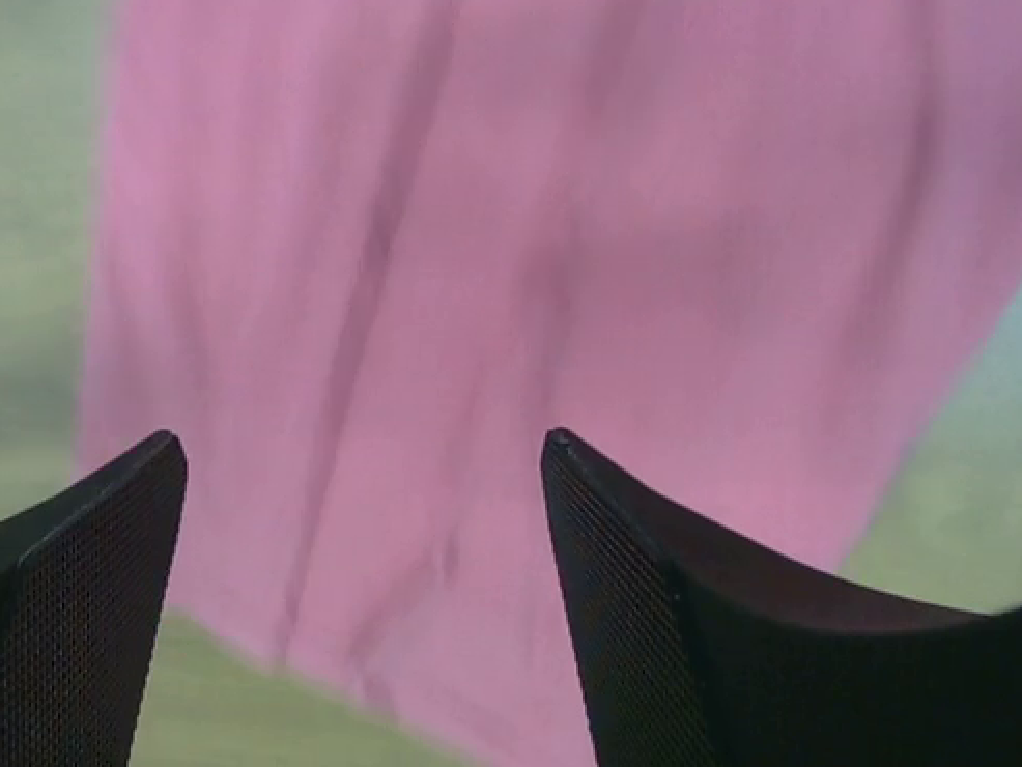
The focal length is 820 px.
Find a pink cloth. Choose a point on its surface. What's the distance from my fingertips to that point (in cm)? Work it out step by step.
Where the fingertips would meet: at (357, 450), depth: about 14.9 cm
Pink cloth: at (645, 146), depth: about 22.2 cm
Forward = object depth - fingertip depth = 22.2 - 14.9 = 7.3 cm
Right of the fingertips: about 7.6 cm
Down from the fingertips: about -7.3 cm
Straight-line distance = sqrt(forward^2 + right^2 + down^2) = sqrt(7.3^2 + 7.6^2 + (-7.3)^2) = 12.8 cm
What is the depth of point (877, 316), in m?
0.22
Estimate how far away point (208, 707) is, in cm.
38.8
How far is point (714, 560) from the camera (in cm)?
8.7
